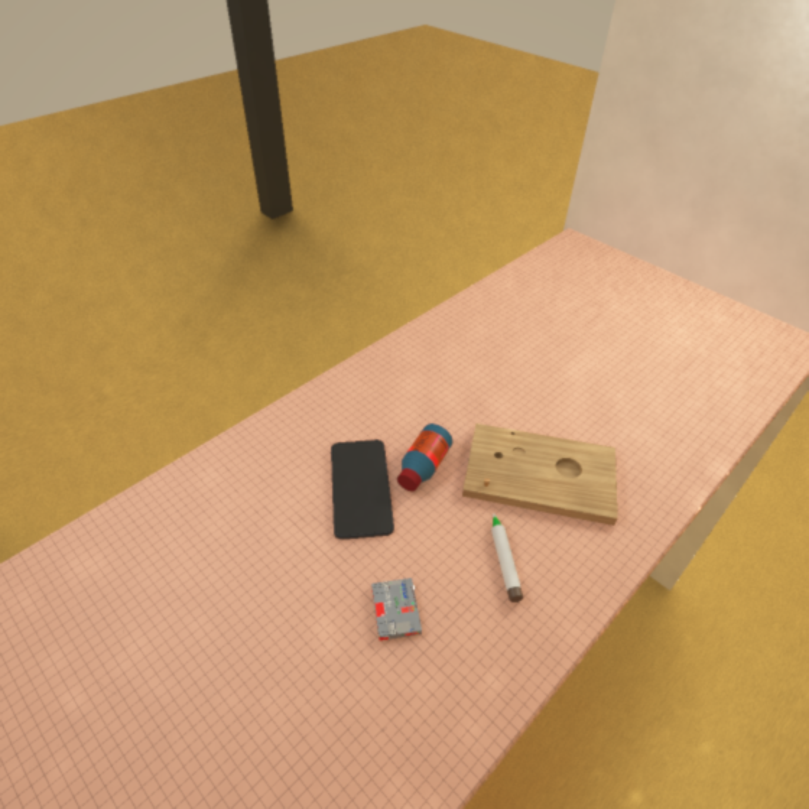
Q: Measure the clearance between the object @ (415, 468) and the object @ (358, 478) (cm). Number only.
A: 1.4
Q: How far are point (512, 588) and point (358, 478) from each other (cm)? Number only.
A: 24.5
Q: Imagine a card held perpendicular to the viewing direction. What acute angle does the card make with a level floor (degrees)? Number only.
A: 45
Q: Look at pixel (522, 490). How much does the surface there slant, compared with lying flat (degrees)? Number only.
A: 0
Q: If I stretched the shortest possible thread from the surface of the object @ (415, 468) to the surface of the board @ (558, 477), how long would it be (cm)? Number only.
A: 2.6
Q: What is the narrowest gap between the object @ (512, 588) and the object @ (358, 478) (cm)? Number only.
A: 12.2
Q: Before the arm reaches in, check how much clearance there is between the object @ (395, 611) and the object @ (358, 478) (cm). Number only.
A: 6.5
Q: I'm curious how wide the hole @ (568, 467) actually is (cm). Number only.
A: 3.5
